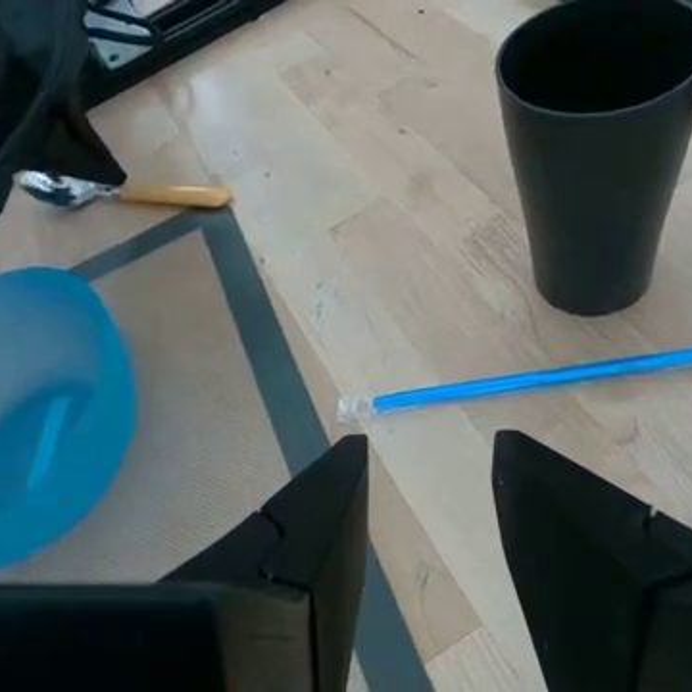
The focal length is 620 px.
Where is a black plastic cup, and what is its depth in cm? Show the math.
Location: (602, 60)
Edge pixels: (506, 127), (677, 170)
Size in the image = √((677 − 506)² + (170 − 127)²) = 176 px
Physical size ≈ 6.9 cm
Depth = focal length × physical size / size in the image = 620 × 6.9 / 176 = 24.3 cm
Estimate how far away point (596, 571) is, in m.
0.07
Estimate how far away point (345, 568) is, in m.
0.07
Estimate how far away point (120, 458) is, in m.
0.32
